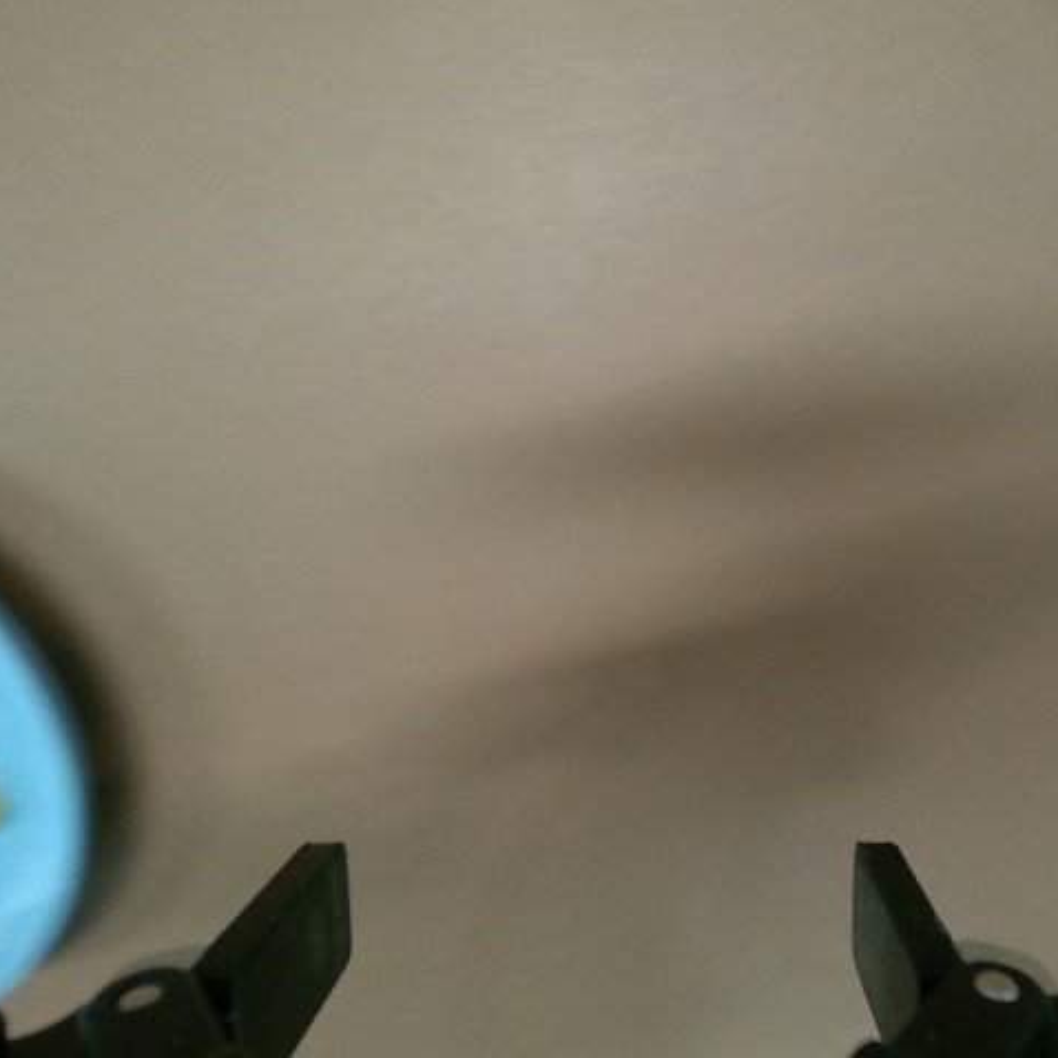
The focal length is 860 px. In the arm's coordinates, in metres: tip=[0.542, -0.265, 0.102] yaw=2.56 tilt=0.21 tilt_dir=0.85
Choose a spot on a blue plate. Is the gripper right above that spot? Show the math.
Blue plate: at (9, 731)
Going straight down, the gripper lands at: (634, 632)
Error right in the picture ≈ -0.203 m
Error up in the picture ≈ -0.028 m
Picture right, in the arm's axes = (cos(yaw), sin(yaw)) = (cos(2.56), sin(2.56)) = (-0.836, 0.549)
Picture up, in the arm's axes = (-sin(yaw), cos(yaw)) = (-0.549, -0.836)
Move = error right × picture right + error up × picture up = -0.203 × (-0.836, 0.549) + (-0.028) × (-0.549, -0.836) = (0.185, -0.088) m
New position = tip + move = (0.542, -0.265) + (0.185, -0.088) = (0.727, -0.353) m
Length of the move = √(0.185² + (-0.088)²) = 0.205 m
Lined up (within 0.02 m)? 0.205 ≥ 0.02, so no
